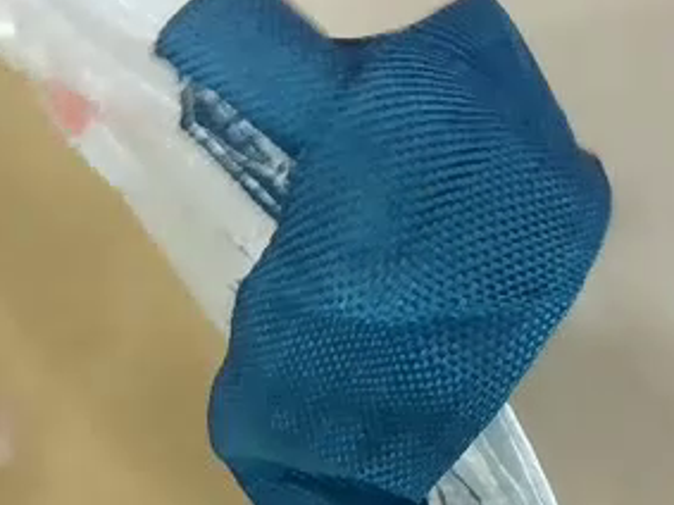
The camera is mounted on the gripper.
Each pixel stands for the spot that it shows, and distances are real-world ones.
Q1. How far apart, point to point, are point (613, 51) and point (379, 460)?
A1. Approximately 27.5 centimeters.

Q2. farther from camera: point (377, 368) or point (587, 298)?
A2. Point (587, 298).

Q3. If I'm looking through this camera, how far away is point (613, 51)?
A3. Approximately 34.8 centimeters.

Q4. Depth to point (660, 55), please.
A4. Approximately 34.1 centimeters.

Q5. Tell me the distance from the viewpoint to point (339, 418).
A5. Approximately 12.3 centimeters.

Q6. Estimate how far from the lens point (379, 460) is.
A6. Approximately 12.4 centimeters.

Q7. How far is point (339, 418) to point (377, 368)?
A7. Approximately 1.0 centimeters.

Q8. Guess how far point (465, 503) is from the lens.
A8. Approximately 13.1 centimeters.

